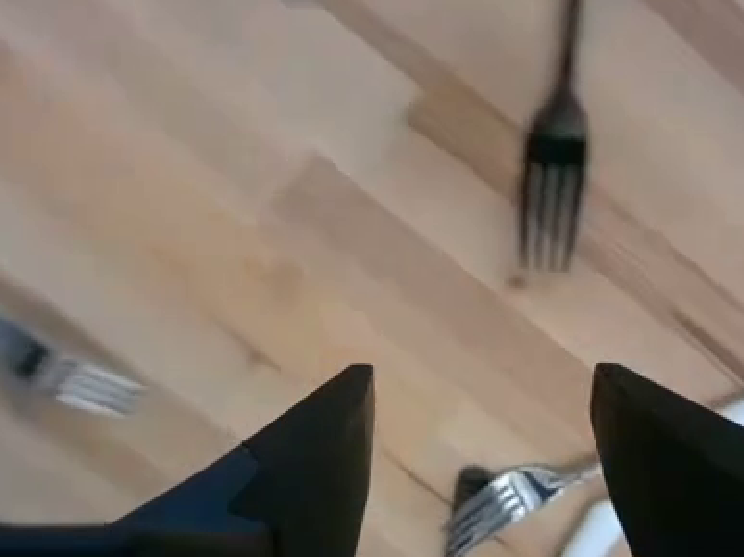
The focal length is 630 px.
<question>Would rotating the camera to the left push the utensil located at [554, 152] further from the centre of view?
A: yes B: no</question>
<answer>A: yes</answer>
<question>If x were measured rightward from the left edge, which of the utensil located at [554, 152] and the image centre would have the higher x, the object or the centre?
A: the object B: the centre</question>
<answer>A: the object</answer>
